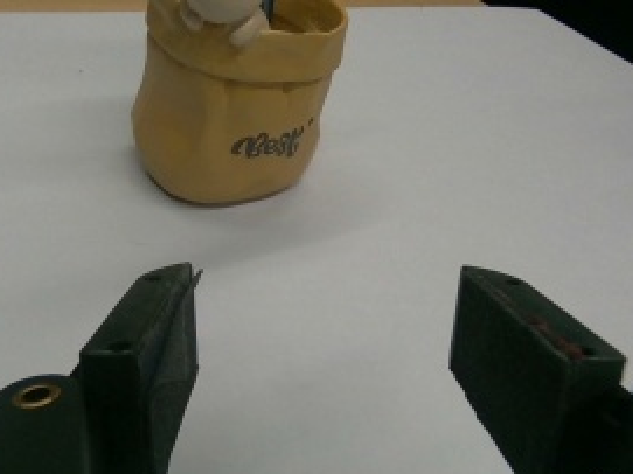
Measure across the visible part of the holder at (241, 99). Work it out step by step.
Physical size ≈ 8.1 cm
Opposite edges: (134, 102), (323, 102)
Apparent size = 323 - 134 = 189 px
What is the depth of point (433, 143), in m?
0.316
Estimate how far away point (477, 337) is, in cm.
9.2
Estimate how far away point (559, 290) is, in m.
0.244
